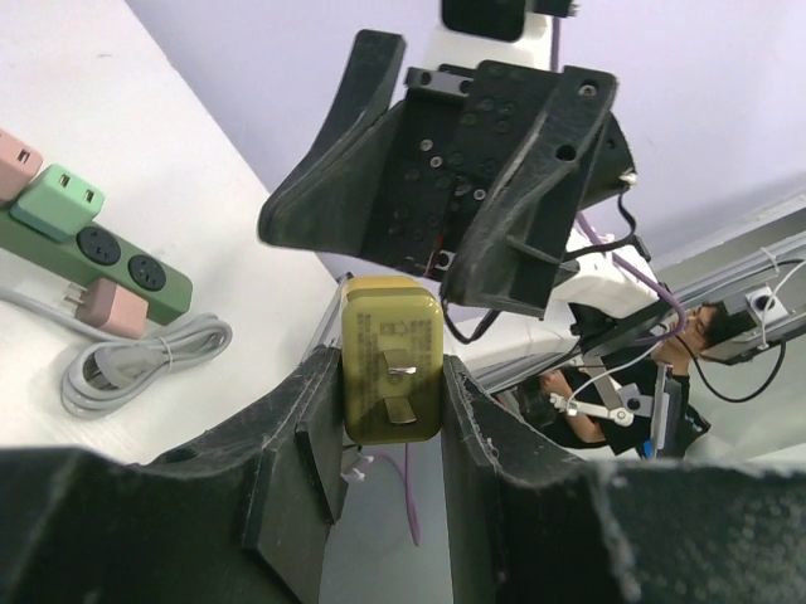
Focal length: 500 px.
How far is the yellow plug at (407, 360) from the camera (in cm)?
12.6
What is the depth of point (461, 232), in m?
0.221
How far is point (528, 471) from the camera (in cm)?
6.5
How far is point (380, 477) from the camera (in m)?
0.665
